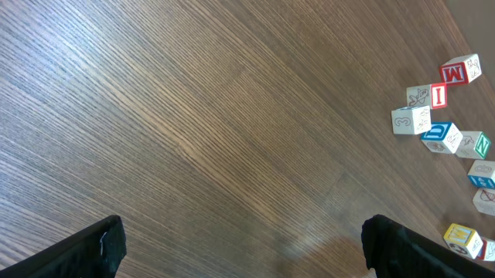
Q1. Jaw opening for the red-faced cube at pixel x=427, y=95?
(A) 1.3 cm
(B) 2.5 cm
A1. (B) 2.5 cm

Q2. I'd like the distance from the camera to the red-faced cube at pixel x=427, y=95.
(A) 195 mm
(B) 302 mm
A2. (B) 302 mm

